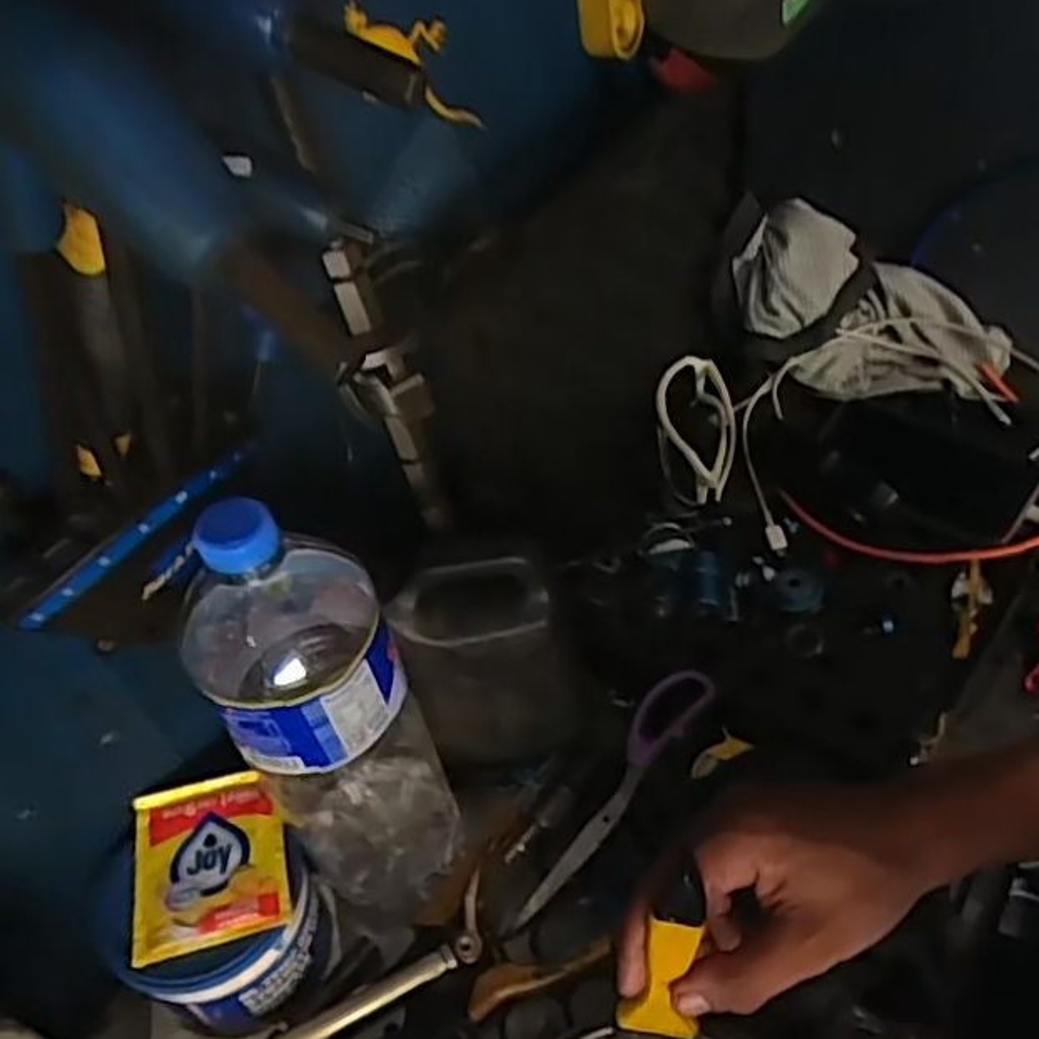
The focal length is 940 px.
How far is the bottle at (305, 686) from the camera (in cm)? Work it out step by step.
Edges: (201, 511), (444, 882)
True size ≈ 23.1 cm
Size in the image = √((444 - 201)² + (882 - 511)²) = 443 px
Distance = focal length × true size / size in the image = 940 × 23.1 / 443 = 49.0 cm
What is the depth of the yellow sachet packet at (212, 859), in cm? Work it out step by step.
Edges: (212, 778), (211, 949)
True size ≈ 9.2 cm
Size in the image = √((212 - 211)² + (949 - 778)²) = 171 px
Distance = focal length × true size / size in the image = 940 × 9.2 / 171 = 50.6 cm
